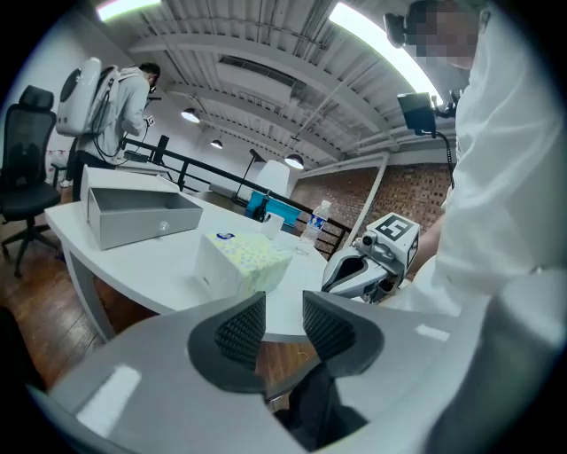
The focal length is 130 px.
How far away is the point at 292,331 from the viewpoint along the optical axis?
0.528 feet

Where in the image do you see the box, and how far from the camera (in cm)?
[244,258], 14.6 cm

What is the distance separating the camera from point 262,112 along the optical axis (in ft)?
8.938

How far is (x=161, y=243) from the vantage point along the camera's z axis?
19.8cm

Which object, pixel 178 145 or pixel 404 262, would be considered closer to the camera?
pixel 404 262

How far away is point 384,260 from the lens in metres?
0.179

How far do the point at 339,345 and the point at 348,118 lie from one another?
3.126 metres

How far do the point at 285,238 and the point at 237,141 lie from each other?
5.478 metres

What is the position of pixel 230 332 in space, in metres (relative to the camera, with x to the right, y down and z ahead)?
(-0.032, 0.064, 0.065)

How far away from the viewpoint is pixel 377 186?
6.413 feet

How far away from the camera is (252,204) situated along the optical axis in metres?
0.997

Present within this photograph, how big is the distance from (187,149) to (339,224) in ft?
19.488

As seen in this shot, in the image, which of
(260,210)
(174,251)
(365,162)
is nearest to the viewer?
(174,251)

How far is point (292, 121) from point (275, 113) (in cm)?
49.5

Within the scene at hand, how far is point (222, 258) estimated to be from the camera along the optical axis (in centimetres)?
14.2

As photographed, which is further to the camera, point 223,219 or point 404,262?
point 223,219

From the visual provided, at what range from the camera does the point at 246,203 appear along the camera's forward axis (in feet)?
3.793

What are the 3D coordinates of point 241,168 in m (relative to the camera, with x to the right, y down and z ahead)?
(-1.623, -2.266, 4.800)
